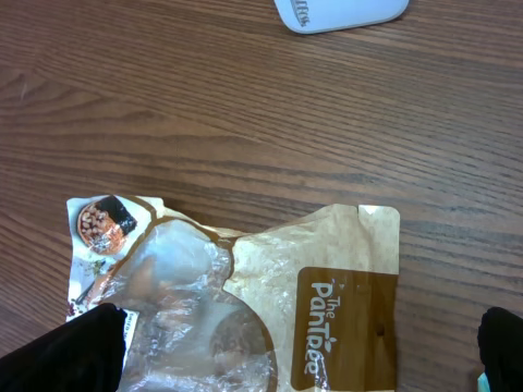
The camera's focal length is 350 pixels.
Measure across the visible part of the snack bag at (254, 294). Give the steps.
Real span: about 21.8 cm
Edges: (70, 292), (394, 296)
Span in pixels = sqrt((394 - 70)^2 + (296 - 292)^2) = 324 px
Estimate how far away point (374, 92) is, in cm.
24.9
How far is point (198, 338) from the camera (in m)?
0.217
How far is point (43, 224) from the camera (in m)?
0.295
